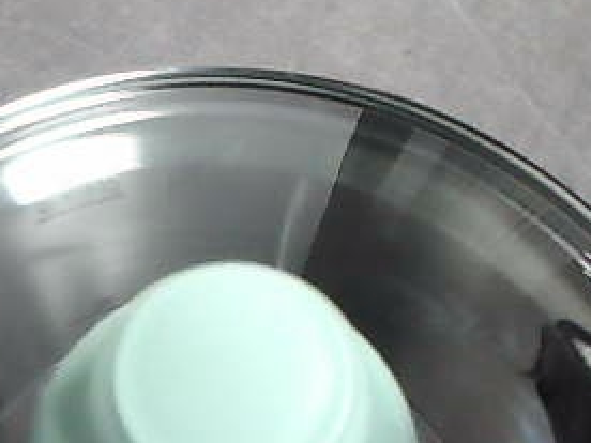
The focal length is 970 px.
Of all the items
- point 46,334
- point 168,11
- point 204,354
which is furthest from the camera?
point 168,11

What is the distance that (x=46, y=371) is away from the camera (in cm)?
17.3

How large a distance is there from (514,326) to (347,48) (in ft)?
0.744

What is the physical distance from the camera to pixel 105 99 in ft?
0.566

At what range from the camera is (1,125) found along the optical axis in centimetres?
16.5

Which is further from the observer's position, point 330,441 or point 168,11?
point 168,11

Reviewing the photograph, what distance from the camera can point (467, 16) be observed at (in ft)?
1.301

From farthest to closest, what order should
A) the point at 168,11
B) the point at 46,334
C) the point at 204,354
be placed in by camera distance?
the point at 168,11
the point at 46,334
the point at 204,354

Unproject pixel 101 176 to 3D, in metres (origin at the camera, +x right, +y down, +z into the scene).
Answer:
(-0.035, -0.008, 0.176)

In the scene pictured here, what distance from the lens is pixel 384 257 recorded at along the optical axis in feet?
0.605

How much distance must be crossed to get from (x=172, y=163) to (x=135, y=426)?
3.27 inches

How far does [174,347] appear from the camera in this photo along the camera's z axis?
0.350 feet

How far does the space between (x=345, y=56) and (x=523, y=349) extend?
0.225m

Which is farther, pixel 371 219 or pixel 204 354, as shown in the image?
pixel 371 219

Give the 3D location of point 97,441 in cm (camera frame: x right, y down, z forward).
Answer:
(-2.1, 2.4, 10.7)

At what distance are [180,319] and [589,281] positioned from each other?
0.086 m

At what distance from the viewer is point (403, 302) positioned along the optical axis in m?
0.183

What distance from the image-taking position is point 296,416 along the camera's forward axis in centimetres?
10.6

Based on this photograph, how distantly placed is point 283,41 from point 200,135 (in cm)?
20.9

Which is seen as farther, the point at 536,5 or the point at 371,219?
the point at 536,5

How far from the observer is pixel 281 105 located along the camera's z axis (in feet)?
0.595

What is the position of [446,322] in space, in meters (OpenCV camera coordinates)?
(0.027, 0.018, 0.180)
